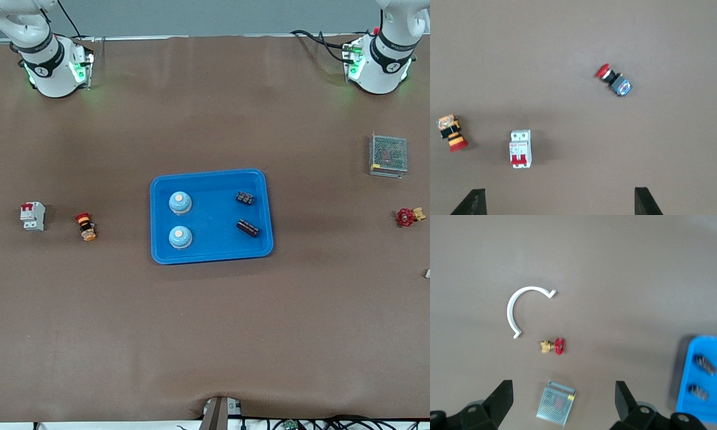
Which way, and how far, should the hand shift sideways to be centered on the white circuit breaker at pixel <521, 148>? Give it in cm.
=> 9.9 centimeters to the left.
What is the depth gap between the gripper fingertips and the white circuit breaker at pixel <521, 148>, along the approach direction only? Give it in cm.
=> 34.6 centimeters.
